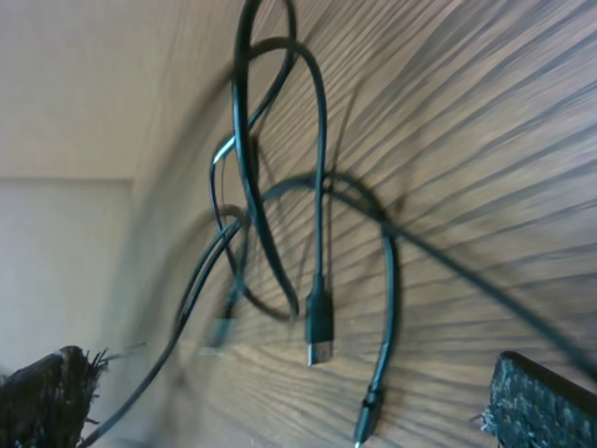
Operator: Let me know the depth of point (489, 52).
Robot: 12.7 cm
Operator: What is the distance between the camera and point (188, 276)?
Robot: 52.5 cm
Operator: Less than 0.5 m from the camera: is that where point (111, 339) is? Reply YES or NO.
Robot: NO
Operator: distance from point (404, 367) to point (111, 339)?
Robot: 95.5 cm
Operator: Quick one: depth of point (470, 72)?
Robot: 13.4 cm
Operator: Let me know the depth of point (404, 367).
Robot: 17.3 cm
